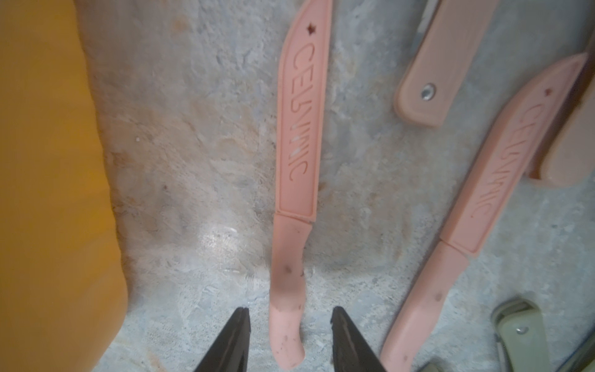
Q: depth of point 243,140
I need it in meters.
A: 0.10 m
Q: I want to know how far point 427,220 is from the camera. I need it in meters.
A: 0.11 m
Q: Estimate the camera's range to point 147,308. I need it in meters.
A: 0.12 m
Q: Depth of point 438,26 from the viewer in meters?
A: 0.08 m
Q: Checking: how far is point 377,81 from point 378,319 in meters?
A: 0.12 m
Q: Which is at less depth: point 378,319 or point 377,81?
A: point 377,81
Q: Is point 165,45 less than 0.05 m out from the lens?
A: no
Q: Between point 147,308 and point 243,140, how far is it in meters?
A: 0.11 m
